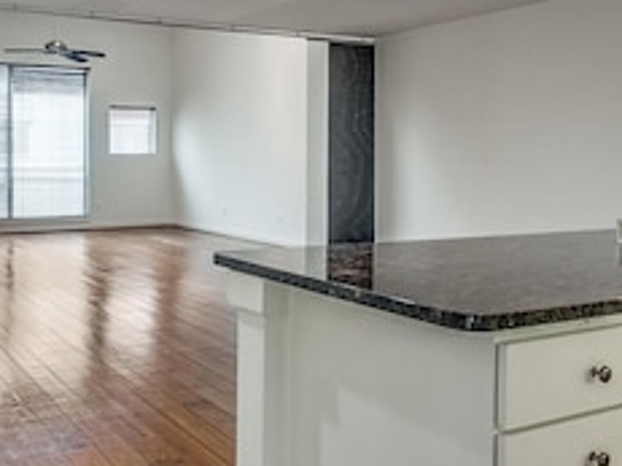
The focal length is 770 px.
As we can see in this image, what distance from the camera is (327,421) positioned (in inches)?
66.3

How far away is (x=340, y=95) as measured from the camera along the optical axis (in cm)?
819

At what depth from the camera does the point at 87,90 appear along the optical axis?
1125 centimetres

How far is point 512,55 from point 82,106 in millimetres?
6875

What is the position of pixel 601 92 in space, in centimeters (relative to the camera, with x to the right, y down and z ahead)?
(216, -108, 607)

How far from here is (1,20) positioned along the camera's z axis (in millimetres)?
10302

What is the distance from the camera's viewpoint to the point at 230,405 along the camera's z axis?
3.54m

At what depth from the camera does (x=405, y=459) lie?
1487mm

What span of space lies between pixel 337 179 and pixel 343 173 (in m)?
0.08

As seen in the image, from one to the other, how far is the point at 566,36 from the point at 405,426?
17.9ft

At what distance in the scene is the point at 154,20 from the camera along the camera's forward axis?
6.83m

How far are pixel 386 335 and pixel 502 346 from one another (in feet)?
0.90

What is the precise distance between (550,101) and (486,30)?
0.94 m

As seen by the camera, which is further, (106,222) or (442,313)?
(106,222)

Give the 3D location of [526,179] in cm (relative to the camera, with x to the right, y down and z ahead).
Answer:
(178, -47, 674)

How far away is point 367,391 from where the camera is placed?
1.57m

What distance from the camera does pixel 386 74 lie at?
8078 millimetres

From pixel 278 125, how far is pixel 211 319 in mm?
4401

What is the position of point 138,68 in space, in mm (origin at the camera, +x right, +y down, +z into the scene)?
(-2714, -2571, 11646)
